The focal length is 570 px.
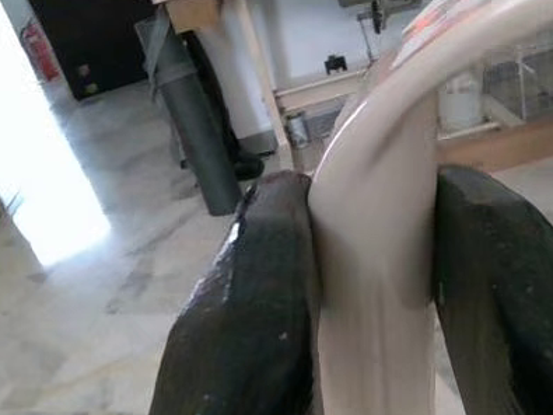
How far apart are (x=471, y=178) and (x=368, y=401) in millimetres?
45

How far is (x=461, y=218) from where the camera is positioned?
7.7cm

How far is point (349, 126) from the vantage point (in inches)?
2.89

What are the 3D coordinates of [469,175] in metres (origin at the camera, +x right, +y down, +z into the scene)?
(0.030, -0.005, 0.085)

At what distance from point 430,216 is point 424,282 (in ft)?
0.04

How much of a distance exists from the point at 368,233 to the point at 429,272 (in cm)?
1.5

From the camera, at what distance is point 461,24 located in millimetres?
61

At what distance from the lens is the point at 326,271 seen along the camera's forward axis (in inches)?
3.43

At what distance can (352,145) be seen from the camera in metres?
0.07

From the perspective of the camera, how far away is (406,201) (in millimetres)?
79

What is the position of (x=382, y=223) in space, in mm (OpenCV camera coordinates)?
(15, 2, 80)

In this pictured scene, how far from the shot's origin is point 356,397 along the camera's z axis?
101 millimetres

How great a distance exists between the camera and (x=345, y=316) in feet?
0.30

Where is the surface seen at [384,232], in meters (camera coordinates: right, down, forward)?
(0.016, 0.003, 0.081)

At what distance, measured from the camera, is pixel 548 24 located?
6.0 cm

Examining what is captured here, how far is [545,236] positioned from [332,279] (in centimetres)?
3.2
